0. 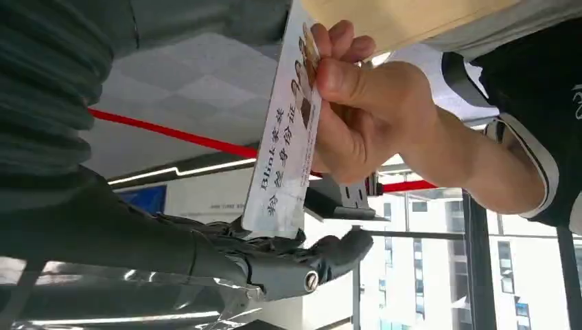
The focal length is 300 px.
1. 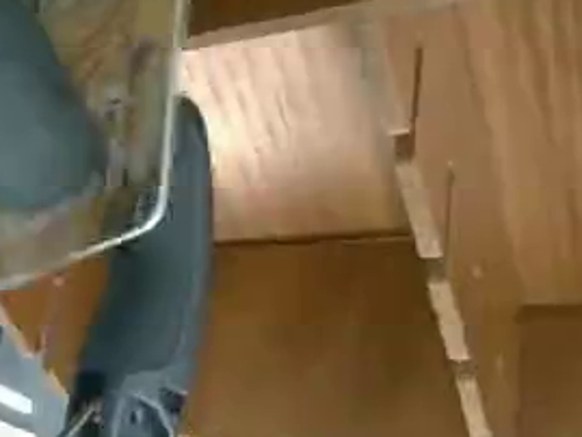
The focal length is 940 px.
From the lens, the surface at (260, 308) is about 0.23 meters away.
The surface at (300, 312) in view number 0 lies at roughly 3.19 meters from the camera.
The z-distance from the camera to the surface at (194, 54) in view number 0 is 2.03 meters.
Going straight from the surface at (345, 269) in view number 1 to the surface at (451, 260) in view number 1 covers 0.06 meters.
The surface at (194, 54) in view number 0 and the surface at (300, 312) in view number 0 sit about 2.72 meters from each other.
